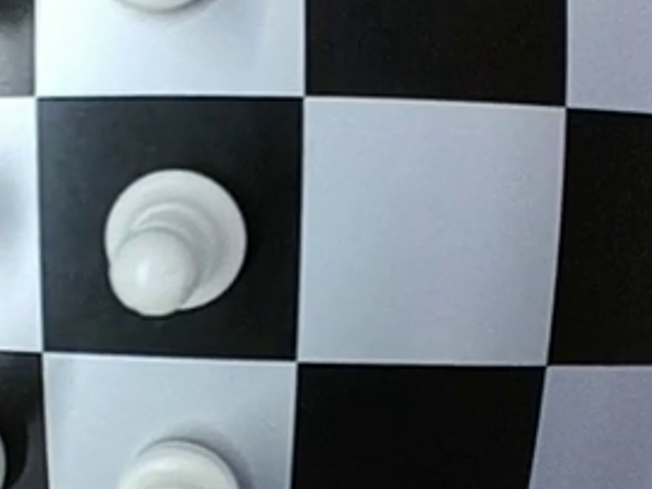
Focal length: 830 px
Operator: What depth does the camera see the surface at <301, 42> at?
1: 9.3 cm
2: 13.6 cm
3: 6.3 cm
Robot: 1
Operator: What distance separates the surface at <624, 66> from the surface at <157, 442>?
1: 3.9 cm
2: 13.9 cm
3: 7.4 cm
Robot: 3
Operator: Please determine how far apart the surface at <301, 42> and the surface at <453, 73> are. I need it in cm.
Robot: 1.8 cm
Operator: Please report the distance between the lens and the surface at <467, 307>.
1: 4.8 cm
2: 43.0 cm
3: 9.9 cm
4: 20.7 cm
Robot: 3
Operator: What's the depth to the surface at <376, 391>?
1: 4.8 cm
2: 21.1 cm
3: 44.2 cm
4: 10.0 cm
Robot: 4
